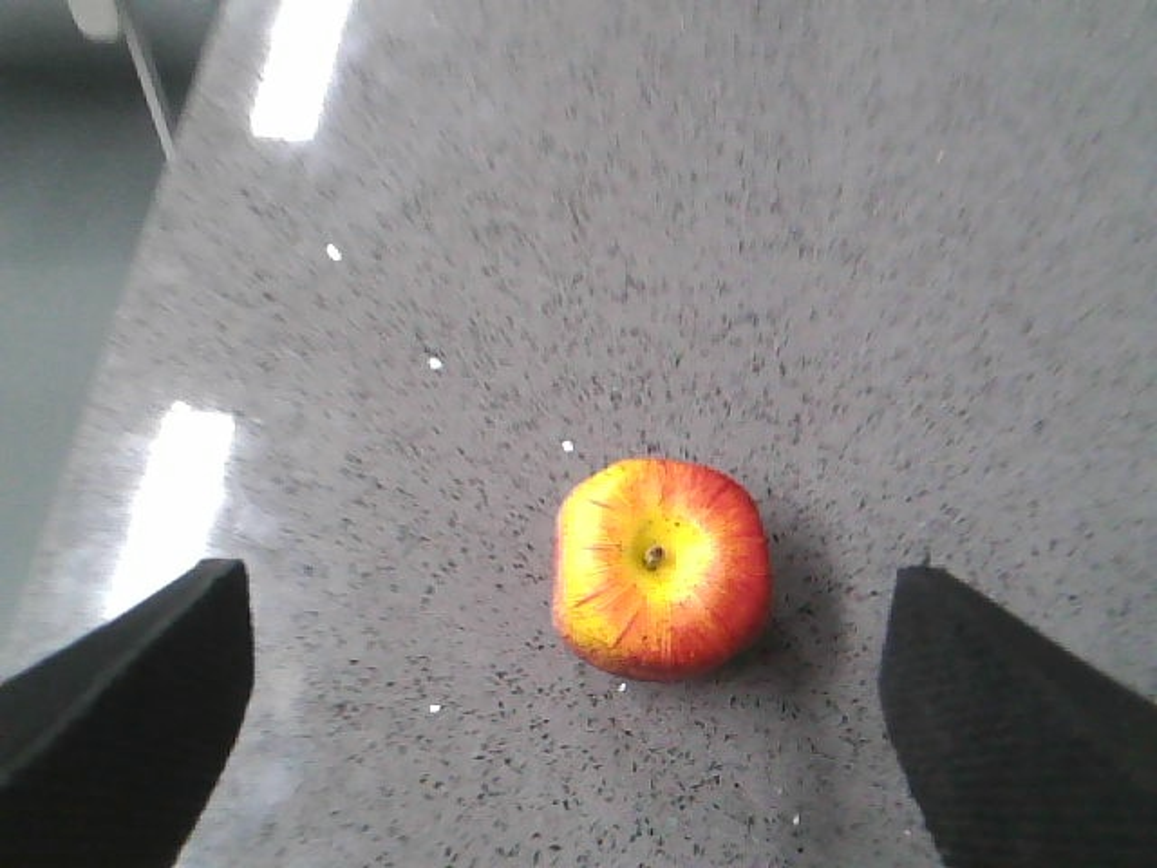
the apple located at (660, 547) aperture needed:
64 mm
